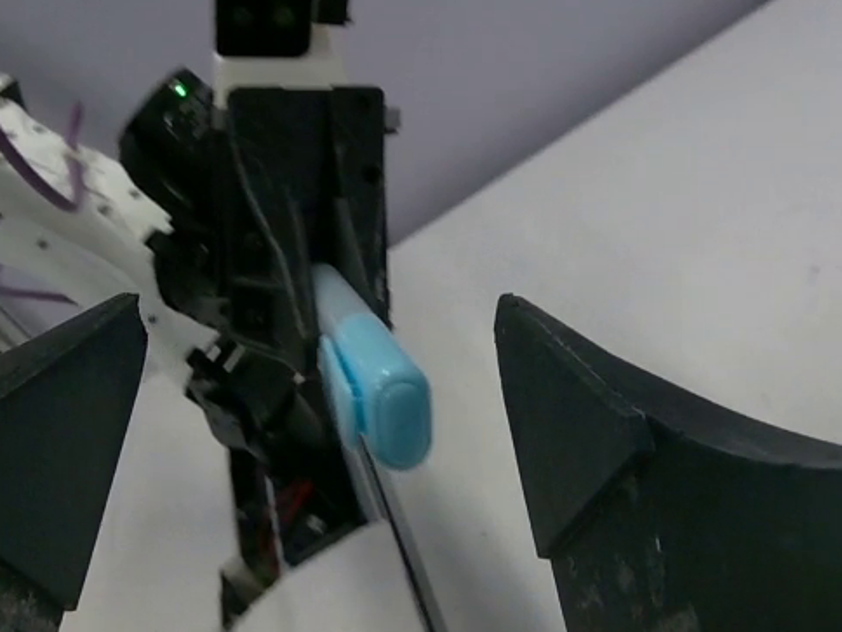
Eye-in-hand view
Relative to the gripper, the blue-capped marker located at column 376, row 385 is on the right.
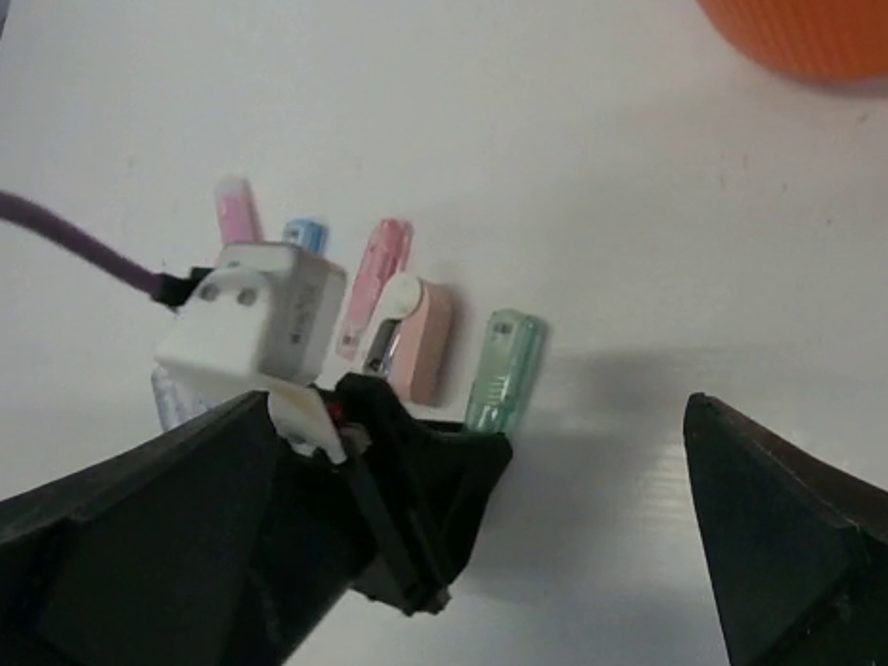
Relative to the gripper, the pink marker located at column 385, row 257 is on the left.
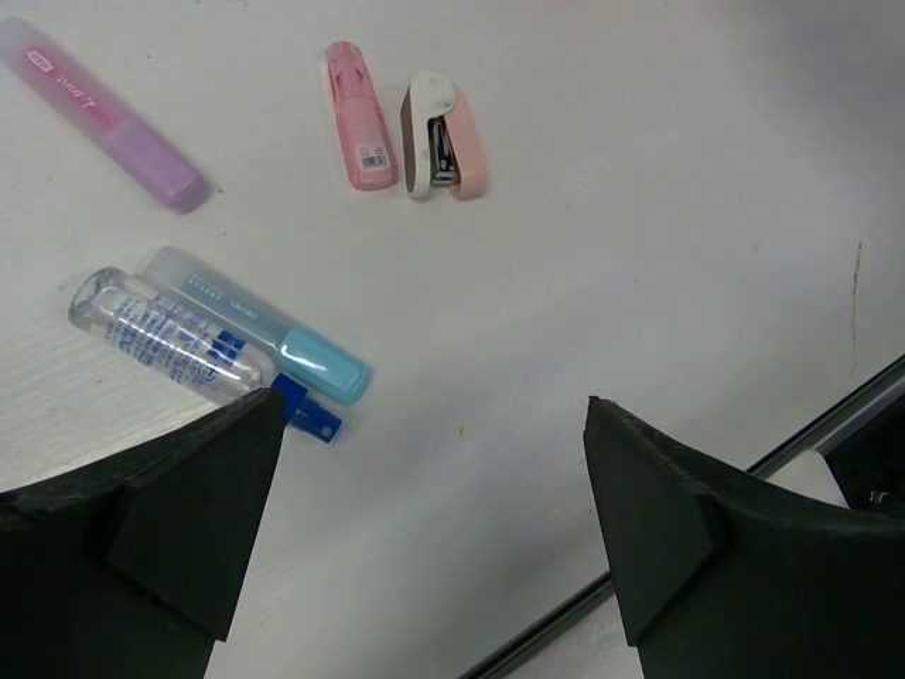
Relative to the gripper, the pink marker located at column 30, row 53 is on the left.
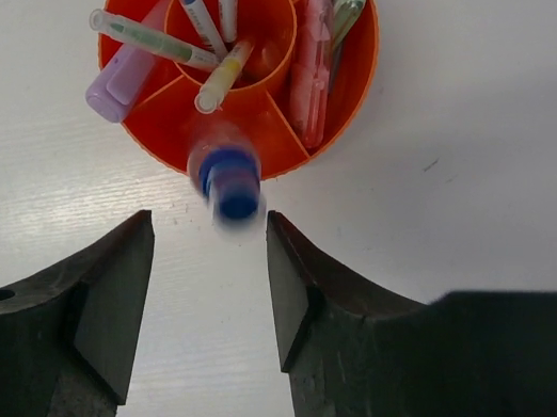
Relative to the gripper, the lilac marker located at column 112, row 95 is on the left.
